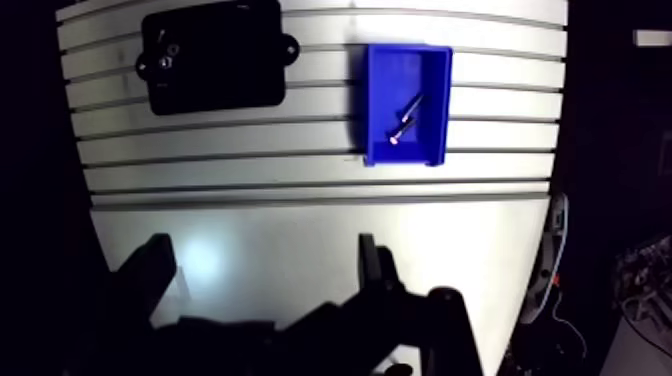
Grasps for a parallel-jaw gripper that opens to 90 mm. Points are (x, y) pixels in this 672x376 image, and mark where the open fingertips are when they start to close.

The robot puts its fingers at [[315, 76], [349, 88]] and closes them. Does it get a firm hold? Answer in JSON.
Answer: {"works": false, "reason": "misses"}

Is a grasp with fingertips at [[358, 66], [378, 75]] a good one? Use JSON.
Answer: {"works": true}

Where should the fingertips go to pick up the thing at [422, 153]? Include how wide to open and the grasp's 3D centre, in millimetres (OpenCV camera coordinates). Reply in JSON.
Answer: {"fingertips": [[353, 105], [383, 106]], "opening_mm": 38, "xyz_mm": [46, -117, 477]}

